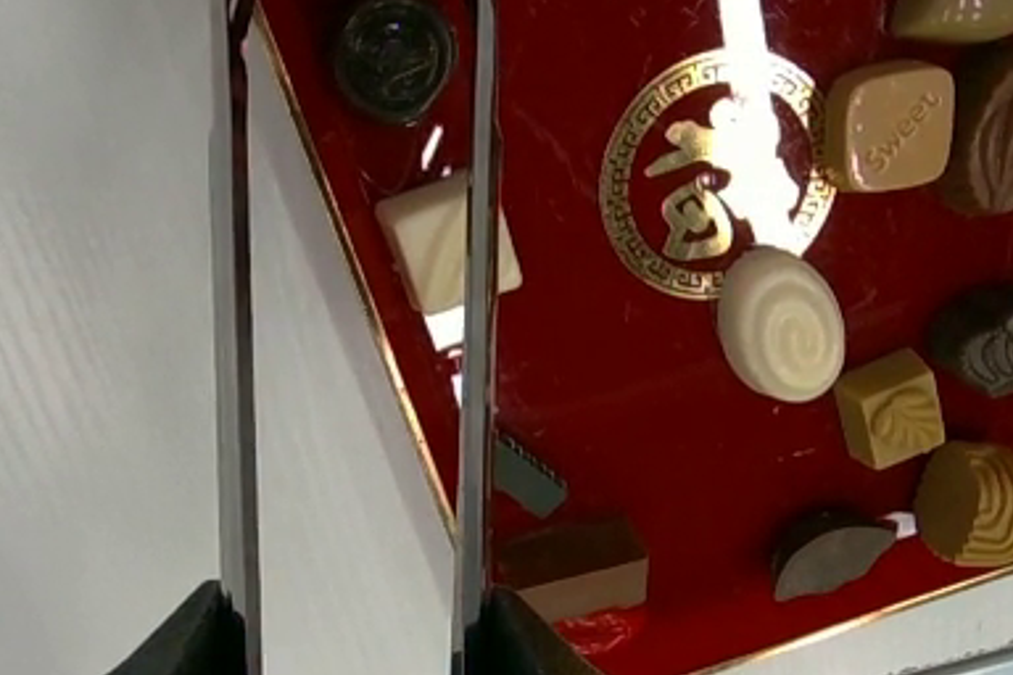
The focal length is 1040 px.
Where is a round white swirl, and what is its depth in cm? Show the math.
Location: (782, 320)
Edges: (782, 251), (782, 399)
Apparent size = 399 - 251 = 148 px
Actual size: about 3.4 cm
Depth = focal length * actual size / apparent size = 1040 * 3.4 / 148 = 23.9 cm
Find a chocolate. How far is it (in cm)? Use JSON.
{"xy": [998, 338], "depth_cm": 23.8}
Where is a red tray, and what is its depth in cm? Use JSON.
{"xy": [618, 391], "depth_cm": 25.5}
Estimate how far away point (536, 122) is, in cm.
22.7
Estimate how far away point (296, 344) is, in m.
0.25
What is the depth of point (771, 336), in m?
0.24
